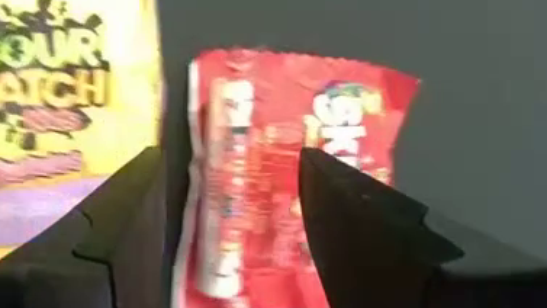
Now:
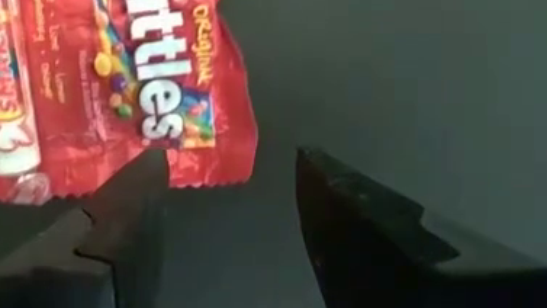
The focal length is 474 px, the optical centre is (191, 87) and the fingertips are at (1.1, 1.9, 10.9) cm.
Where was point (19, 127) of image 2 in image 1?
[238, 256]
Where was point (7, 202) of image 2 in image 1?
out of view
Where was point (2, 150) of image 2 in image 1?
[222, 275]
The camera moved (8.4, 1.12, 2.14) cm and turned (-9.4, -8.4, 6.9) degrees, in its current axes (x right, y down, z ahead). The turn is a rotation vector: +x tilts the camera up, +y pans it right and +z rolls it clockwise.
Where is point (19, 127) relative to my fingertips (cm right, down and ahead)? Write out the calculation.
Match in image 1: (238, 256)
Lens distortion: small
Without the rotation = (238, 256) rotated by (9.4, 8.4, -6.9) degrees = (321, 165)
Disparity in x = 321 - 19 = 302 px
Pixels from centre = 321 - 191 = 130 px
Depth = (focal length * move right - pixels from centre * move ahead) / disparity = (474 * 8.4 - 130 * 2.14) / 302 = (3981.6 - 278.2) / 302 = 3703.4 / 302 = 12.3 cm
Right of the camera = (x - centre x) * depth / focal length = (19 - 191) * 12.3 / 474 = -4.5 cm
Down from the camera = (y - centre y) * depth / focal length = (127 - 87) * 12.3 / 474 = 1.0 cm
From the fingertips = (right, down, depth) - fingertips = (-4.5, 1.0, 12.3) - (1.1, 1.9, 10.9) = (-5.6, -0.9, 1.4) cm
Would the fingertips close on that exact spot? no
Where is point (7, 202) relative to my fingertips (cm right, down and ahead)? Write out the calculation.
Match in image 1: out of view, so can't triangulate
Depth ≈ 11.8 cm
Right of the camera = (x - centre x) * depth / focal length = (7 - 191) * 11.8 / 474 = -4.6 cm
Down from the camera = (y - centre y) * depth / focal length = (202 - 87) * 11.8 / 474 = 2.9 cm
From the fingertips = (right, down, depth) - fingertips = (-4.6, 2.9, 11.8) - (1.1, 1.9, 10.9) = (-5.7, 1.0, 0.9) cm
Would the fingertips close on that exact spot? no
